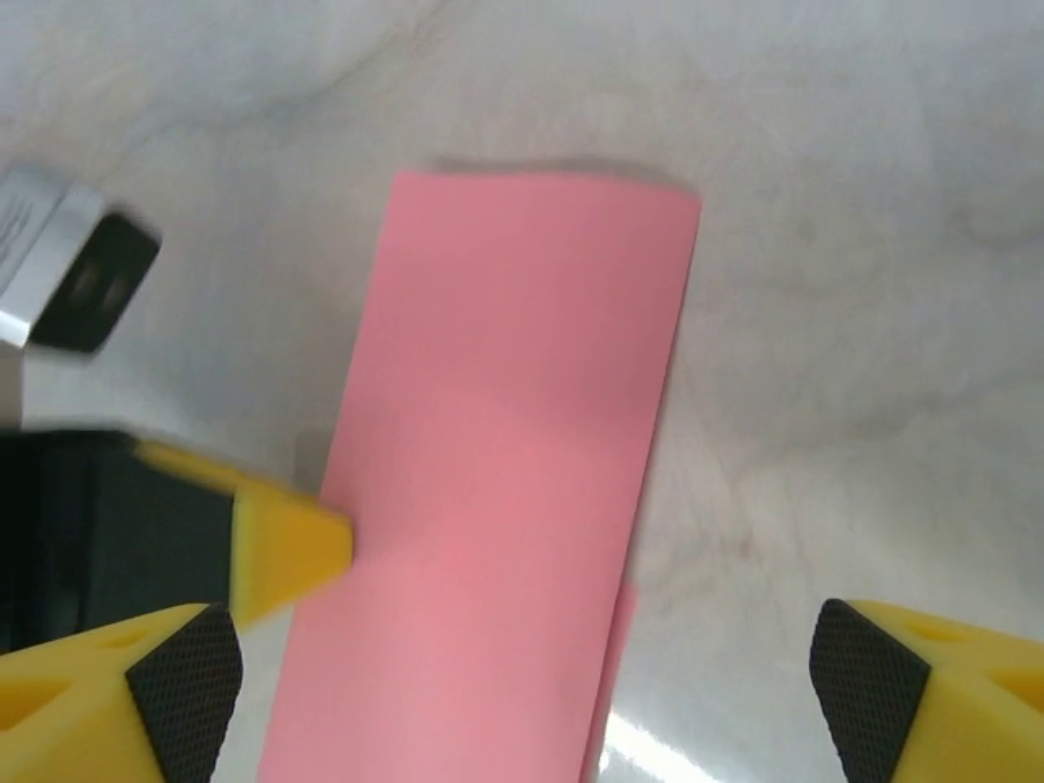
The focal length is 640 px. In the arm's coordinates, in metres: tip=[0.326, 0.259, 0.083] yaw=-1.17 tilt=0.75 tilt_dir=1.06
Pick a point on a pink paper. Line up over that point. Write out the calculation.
Pink paper: at (491, 449)
Going straight down, the gripper lands at: (675, 564)
Gap right in the picture ~ -0.053 m
Gap up in the picture ~ 0.030 m
Picture right, in the arm's axes = (cos(yaw), sin(yaw)) = (cos(-1.17), sin(-1.17)) = (0.390, -0.921)
Picture up, in the arm's axes = (-sin(yaw), cos(yaw)) = (0.921, 0.390)
Move = gap right * picture right + gap up * picture up = -0.053 * (0.390, -0.921) + 0.030 * (0.921, 0.390) = (0.007, 0.061) m
Goal = tip + move = (0.326, 0.259) + (0.007, 0.061) = (0.333, 0.320) m
Length of the move = sqrt(0.007**2 + 0.061**2) = 0.061 m
Lined up before the move (within 0.02 m)? 0.061 >= 0.02, so no
